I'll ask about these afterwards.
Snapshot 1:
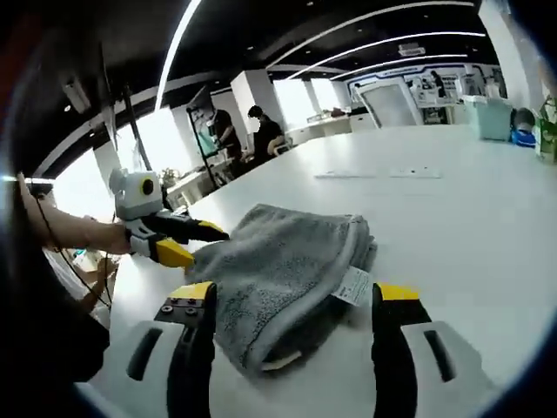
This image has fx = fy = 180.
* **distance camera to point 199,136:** 1.642 meters
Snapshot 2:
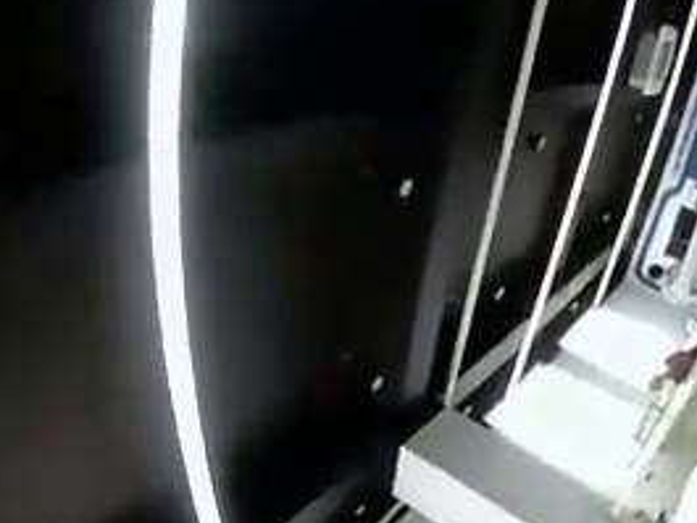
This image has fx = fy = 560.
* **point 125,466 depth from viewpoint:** 2.533 meters
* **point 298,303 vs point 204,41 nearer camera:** point 204,41
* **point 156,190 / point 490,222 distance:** 2.844 meters
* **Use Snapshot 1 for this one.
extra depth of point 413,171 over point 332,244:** 0.140 meters
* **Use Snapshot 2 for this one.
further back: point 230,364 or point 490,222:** point 490,222
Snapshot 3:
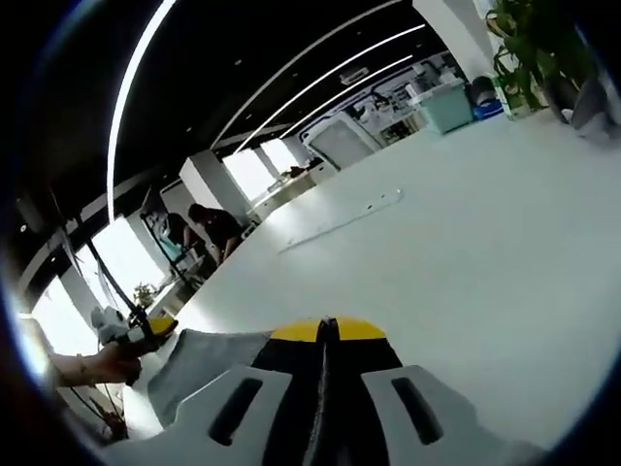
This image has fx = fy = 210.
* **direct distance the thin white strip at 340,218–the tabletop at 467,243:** 0.268 meters
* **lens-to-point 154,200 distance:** 1.380 meters
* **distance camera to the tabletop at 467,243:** 0.149 meters
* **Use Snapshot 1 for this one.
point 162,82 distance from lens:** 2.094 meters
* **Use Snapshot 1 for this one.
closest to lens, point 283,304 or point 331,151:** point 283,304
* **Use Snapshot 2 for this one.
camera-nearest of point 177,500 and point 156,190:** point 156,190
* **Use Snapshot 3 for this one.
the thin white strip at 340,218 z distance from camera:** 0.399 meters
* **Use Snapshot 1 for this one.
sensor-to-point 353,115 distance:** 2.368 meters
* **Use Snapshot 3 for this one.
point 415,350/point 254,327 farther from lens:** point 254,327
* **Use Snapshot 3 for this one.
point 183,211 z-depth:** 3.868 meters
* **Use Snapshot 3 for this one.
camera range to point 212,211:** 1.993 meters
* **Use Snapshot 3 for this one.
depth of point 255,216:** 3.441 meters
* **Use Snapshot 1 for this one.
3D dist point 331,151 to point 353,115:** 2.206 meters
